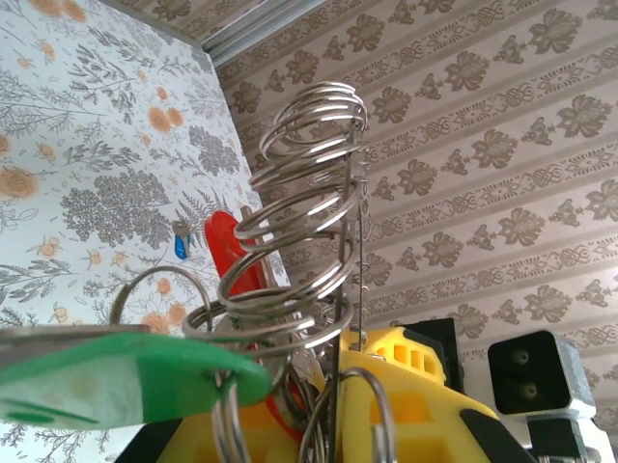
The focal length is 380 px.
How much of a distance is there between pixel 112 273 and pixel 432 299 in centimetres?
54.7

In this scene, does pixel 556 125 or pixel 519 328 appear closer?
pixel 556 125

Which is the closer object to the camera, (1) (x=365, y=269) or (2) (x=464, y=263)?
(2) (x=464, y=263)

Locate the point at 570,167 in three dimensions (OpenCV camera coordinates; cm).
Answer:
(42.0, -10.6, 60.6)

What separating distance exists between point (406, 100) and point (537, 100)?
212 millimetres

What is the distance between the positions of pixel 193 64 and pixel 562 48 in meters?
0.621

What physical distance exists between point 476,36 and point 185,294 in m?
0.620

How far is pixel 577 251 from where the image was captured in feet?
2.032

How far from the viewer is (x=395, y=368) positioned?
0.079 meters

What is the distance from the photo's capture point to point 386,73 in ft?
2.256

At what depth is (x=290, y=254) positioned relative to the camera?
2.635 ft

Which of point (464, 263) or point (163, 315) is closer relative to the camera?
point (163, 315)

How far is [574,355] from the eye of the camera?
200 millimetres

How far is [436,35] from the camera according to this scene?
0.649m

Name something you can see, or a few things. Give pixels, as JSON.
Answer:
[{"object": "red-tagged key", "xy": [224, 251]}, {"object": "green-tagged key", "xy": [116, 376]}]

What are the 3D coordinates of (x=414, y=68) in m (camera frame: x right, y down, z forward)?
(0.183, -0.292, 0.670)

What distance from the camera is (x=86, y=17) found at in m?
0.488

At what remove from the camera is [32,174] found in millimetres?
362
